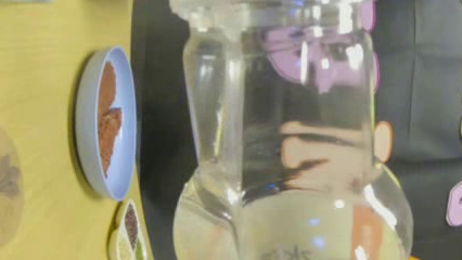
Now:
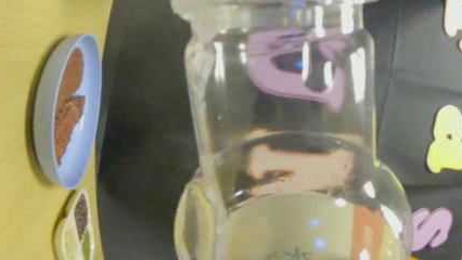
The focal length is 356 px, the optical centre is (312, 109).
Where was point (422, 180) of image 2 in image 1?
[459, 152]
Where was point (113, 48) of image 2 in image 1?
[139, 57]
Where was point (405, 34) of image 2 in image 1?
[423, 8]
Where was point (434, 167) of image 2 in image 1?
out of view
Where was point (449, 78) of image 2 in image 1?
out of view
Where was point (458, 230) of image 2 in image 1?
out of view
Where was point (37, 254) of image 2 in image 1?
out of view
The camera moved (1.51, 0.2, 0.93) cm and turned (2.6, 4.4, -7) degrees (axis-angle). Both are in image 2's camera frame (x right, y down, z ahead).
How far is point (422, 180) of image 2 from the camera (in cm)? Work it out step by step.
Match in image 1: (459, 152)
Lens distortion: too large to triangulate
Depth by eye ~ 113.6 cm
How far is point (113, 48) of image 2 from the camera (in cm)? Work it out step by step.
Match in image 1: (139, 57)
Lens distortion: too large to triangulate
Depth by eye ~ 70.0 cm
